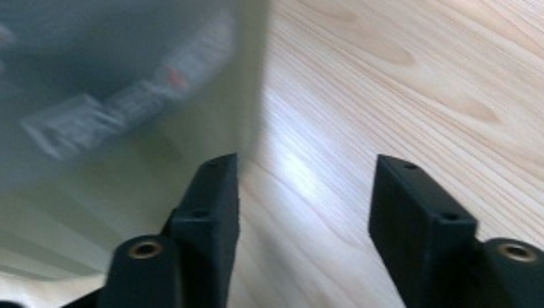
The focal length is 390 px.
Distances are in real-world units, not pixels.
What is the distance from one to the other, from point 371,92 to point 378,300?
3.86 inches

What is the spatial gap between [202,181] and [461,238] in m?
0.055

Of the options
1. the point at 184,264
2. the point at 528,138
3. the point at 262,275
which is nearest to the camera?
the point at 184,264

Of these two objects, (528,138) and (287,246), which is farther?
(528,138)

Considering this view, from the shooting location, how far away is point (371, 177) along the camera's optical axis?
0.165 metres

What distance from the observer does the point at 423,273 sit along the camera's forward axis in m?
0.075

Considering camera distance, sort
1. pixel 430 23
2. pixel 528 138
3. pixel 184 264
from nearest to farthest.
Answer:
1. pixel 184 264
2. pixel 528 138
3. pixel 430 23

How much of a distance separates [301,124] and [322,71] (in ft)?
0.115

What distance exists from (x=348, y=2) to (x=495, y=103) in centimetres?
9.7

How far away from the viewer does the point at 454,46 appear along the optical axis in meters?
0.206

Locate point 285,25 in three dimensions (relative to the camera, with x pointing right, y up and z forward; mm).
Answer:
(7, 71, 215)

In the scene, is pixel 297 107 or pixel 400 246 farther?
pixel 297 107

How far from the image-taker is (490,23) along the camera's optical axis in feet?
0.703

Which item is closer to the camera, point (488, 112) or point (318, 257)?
point (318, 257)

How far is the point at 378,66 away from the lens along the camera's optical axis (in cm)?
19.9

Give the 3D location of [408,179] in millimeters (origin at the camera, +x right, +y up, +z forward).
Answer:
(31, -6, 87)

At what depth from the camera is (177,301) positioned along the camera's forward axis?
0.186ft

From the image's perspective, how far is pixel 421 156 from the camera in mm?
171

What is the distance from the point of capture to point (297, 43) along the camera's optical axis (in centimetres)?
20.8

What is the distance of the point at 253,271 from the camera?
0.476ft

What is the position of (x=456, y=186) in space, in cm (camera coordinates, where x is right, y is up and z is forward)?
(7.8, -1.4, 16.3)

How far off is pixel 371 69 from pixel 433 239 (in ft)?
0.460
